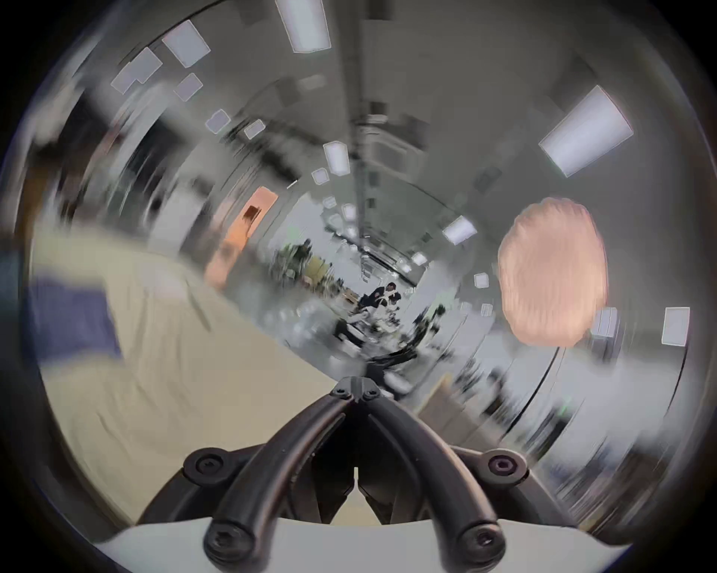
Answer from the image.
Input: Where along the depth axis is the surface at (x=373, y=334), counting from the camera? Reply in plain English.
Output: The surface at (x=373, y=334) is at a depth of 4.3 m.
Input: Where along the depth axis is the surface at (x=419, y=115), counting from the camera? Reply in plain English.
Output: The surface at (x=419, y=115) is at a depth of 3.8 m.
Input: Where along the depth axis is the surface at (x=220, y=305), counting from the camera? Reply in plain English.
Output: The surface at (x=220, y=305) is at a depth of 1.0 m.
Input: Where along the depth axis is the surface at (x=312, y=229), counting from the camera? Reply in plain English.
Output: The surface at (x=312, y=229) is at a depth of 7.8 m.
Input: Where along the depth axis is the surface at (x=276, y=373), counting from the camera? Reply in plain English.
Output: The surface at (x=276, y=373) is at a depth of 0.8 m.
